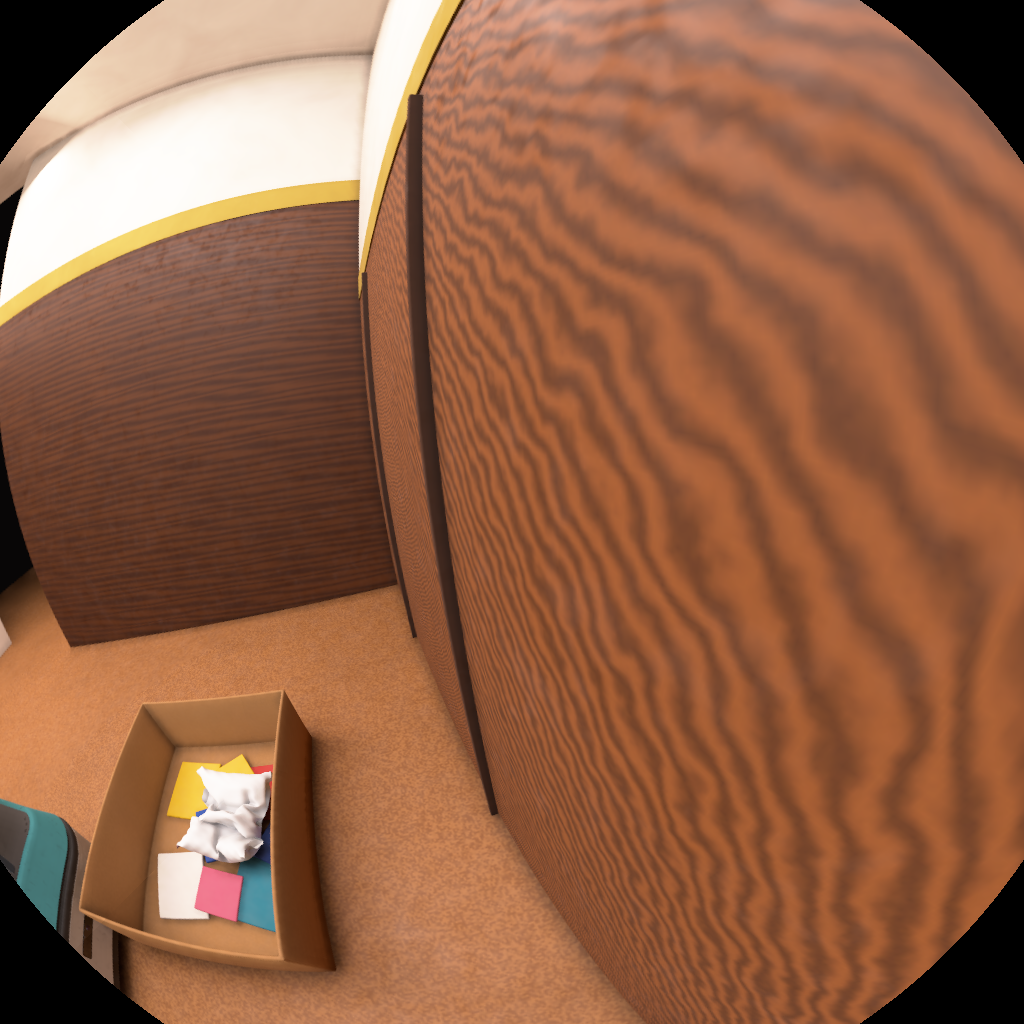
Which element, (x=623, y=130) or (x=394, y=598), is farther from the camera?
(x=394, y=598)

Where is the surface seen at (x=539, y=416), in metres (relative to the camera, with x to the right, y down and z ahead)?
(0.012, -0.041, 0.156)

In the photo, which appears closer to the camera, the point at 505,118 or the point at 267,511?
the point at 505,118

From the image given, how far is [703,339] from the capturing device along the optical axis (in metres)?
0.075

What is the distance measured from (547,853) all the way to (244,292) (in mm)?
1636

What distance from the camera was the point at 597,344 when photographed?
11.1cm

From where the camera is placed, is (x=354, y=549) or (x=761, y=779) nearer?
(x=761, y=779)

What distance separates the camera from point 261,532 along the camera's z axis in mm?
1179

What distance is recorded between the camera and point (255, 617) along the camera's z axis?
122.7 cm

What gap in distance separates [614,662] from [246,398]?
139.2 centimetres

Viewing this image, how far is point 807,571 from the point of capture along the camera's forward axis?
0.201 ft

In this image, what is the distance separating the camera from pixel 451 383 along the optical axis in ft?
0.860

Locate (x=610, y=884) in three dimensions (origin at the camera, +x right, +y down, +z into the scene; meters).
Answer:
(0.073, 0.277, 0.171)

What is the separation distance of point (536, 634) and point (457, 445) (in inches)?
5.90

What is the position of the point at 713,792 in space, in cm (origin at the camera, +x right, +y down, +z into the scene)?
(6.9, 9.6, 8.9)

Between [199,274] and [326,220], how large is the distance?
50.7 cm

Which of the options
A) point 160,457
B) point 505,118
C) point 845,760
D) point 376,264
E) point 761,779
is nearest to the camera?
point 845,760

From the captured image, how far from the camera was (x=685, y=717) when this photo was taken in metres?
0.102

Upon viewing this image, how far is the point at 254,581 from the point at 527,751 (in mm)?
1384

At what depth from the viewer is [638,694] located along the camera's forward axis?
0.125 meters

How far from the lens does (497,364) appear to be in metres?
0.183

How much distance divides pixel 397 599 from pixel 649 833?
136.1 centimetres

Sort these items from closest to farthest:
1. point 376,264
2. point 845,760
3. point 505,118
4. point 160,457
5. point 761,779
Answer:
point 845,760 → point 761,779 → point 505,118 → point 376,264 → point 160,457
